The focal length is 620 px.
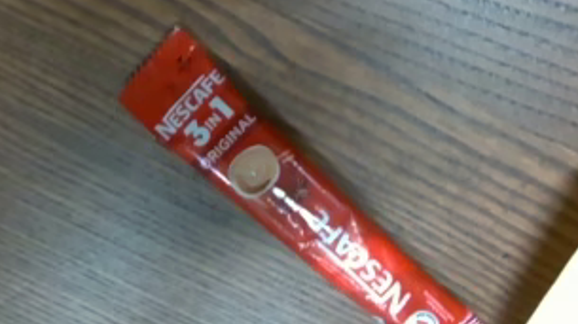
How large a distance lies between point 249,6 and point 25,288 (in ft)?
0.470

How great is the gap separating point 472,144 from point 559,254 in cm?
5.4

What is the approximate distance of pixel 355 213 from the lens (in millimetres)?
222

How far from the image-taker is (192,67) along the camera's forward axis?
206 millimetres

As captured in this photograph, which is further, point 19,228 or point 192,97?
point 19,228

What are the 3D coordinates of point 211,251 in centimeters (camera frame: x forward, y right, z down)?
(23.4, -3.0, 3.3)

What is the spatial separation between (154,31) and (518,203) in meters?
0.142

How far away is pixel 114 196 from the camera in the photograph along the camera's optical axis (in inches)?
8.94

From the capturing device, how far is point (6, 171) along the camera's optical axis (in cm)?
22.5

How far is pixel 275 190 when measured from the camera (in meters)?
0.214

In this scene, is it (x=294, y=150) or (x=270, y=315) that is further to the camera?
(x=270, y=315)

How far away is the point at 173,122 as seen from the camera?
208 mm

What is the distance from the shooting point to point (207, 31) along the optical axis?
20.7 cm

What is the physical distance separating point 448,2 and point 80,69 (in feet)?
0.418

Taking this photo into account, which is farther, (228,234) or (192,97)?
(228,234)

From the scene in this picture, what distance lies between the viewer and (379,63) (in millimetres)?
210

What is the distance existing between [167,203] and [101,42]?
0.209 ft

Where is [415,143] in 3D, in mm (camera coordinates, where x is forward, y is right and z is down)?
(219, 44, -7)

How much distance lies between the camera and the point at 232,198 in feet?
0.710

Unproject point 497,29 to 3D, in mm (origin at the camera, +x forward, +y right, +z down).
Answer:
(206, 68, -44)

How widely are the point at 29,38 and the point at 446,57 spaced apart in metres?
0.144
